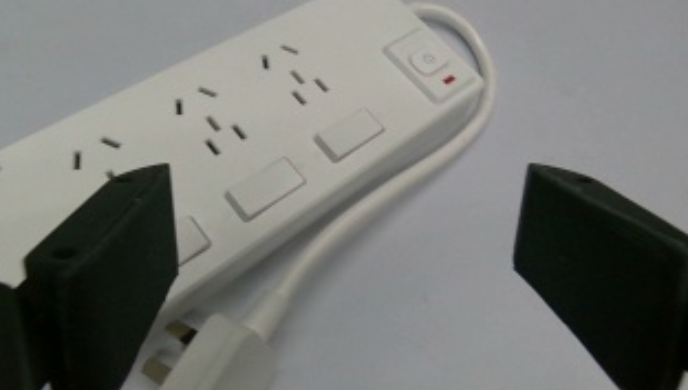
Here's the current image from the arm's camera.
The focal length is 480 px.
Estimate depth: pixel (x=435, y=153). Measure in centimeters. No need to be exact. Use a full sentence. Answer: The range from the camera to pixel (x=435, y=153) is 22 centimeters.
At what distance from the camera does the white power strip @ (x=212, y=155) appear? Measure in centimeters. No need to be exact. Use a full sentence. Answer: The white power strip @ (x=212, y=155) sits 18 centimeters from the camera.
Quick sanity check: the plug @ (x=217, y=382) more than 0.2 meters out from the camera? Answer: no
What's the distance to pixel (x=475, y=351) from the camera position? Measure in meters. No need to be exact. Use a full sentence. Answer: The z-distance from the camera to pixel (x=475, y=351) is 0.20 meters.
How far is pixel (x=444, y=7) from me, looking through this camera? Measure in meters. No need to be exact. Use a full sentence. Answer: From the viewpoint of this photo, pixel (x=444, y=7) is 0.27 meters away.
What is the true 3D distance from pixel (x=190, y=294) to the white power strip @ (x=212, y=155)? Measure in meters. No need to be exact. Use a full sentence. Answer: The distance of pixel (x=190, y=294) from the white power strip @ (x=212, y=155) is about 0.05 meters.
